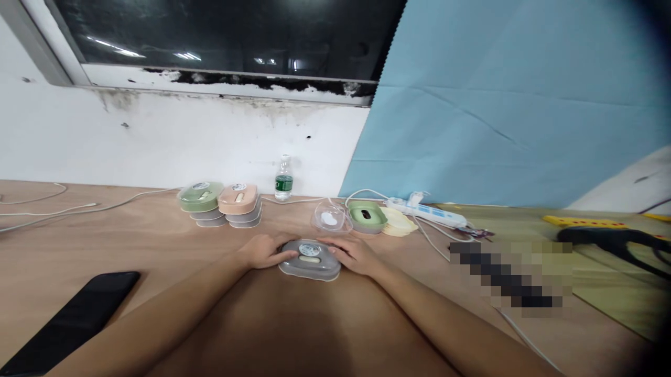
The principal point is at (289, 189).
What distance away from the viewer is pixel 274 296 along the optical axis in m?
0.31

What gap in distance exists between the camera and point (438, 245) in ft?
1.53

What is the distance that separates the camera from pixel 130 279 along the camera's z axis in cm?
32.7

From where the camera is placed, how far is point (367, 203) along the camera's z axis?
54.3 centimetres

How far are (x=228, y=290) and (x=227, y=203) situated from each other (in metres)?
0.23

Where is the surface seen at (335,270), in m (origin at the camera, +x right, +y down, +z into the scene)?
(0.094, 0.221, 0.342)

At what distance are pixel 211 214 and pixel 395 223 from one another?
52.5cm

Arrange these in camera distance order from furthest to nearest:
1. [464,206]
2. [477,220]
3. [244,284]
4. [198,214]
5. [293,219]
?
[464,206]
[477,220]
[293,219]
[198,214]
[244,284]

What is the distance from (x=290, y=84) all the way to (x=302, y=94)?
0.158ft

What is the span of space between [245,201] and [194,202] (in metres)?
0.12

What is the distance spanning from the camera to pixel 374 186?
65.6 cm

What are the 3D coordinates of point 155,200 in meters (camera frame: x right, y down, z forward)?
(-0.479, 0.052, 0.593)

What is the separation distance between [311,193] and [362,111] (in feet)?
1.27

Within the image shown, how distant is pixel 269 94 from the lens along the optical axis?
487mm

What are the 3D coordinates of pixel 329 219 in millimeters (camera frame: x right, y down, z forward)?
(122, 124, 512)

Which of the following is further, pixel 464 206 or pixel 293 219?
pixel 464 206

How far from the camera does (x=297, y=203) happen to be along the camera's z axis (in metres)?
0.61

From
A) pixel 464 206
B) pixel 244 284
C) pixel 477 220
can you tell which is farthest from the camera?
pixel 464 206

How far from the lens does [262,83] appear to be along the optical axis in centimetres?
46.9

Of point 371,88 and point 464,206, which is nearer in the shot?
point 371,88

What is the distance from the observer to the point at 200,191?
0.47 meters

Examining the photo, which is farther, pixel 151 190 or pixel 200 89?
pixel 151 190

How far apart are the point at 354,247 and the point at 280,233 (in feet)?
0.54
